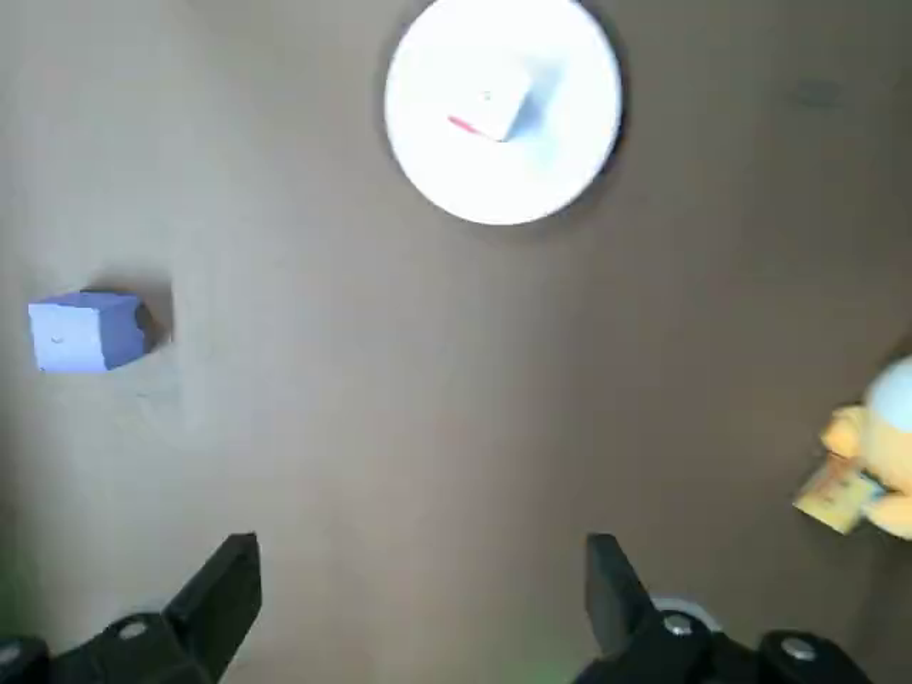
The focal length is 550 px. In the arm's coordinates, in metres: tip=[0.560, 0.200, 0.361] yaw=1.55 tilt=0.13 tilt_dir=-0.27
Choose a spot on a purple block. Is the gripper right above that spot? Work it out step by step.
Purple block: pixel (83, 331)
Spot straight below the gripper: (462, 310)
Error right in the picture ≈ -0.309 m
Error up in the picture ≈ -0.004 m
Picture right, in the arm's axes = (cos(yaw), sin(yaw)) = (cos(1.55), sin(1.55)) = (0.021, 1.000)
Picture up, in the arm's axes = (-sin(yaw), cos(yaw)) = (-1.000, 0.021)
Move = error right × picture right + error up × picture up = -0.309 × (0.021, 1.000) + (-0.004) × (-1.000, 0.021) = (-0.002, -0.309) m
Goal = tip + move = (0.560, 0.200) + (-0.002, -0.309) = (0.558, -0.109) m
Length of the move = √((-0.002)² + (-0.309)²) = 0.309 m
Lined up (within 0.02 m)? 0.309 ≥ 0.02, so no
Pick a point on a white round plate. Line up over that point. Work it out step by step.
White round plate: pixel (510, 181)
Spot straight below the gripper: (462, 310)
Error right in the picture ≈ 0.042 m
Error up in the picture ≈ 0.111 m
Picture right, in the arm's axes = (cos(yaw), sin(yaw)) = (cos(1.55), sin(1.55)) = (0.021, 1.000)
Picture up, in the arm's axes = (-sin(yaw), cos(yaw)) = (-1.000, 0.021)
Move = error right × picture right + error up × picture up = 0.042 × (0.021, 1.000) + 0.111 × (-1.000, 0.021) = (-0.110, 0.044) m
Goal = tip + move = (0.560, 0.200) + (-0.110, 0.044) = (0.450, 0.244) m
Length of the move = √((-0.110)² + 0.044²) = 0.118 m
Lined up already (within 0.02 m)? 0.118 ≥ 0.02, so no
